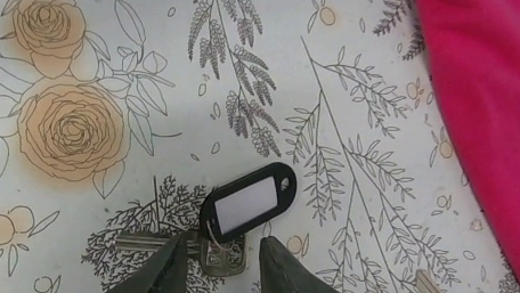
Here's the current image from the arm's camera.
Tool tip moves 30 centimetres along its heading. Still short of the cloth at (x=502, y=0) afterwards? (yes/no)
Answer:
no
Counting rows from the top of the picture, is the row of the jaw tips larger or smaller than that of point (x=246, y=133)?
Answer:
larger
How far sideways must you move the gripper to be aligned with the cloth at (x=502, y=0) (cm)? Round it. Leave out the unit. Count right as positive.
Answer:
13
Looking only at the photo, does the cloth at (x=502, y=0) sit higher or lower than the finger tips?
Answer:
higher
